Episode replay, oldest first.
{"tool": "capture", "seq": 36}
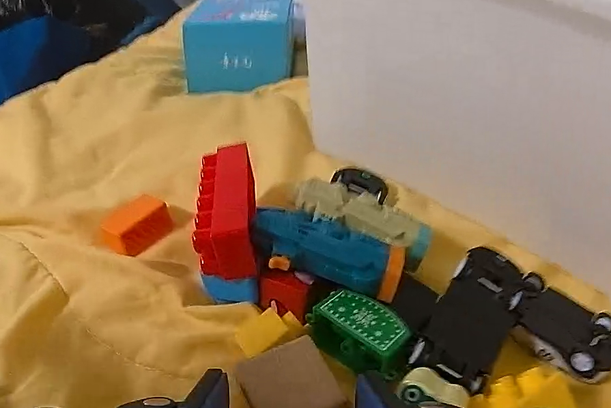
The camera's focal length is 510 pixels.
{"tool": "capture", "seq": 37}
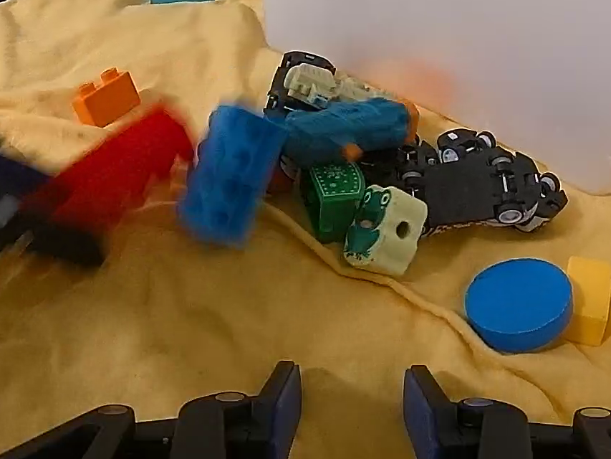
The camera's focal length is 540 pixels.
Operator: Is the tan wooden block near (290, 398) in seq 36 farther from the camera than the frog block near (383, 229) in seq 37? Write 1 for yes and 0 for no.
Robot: 0
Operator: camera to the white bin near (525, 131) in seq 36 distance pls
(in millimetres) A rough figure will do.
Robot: 194 mm
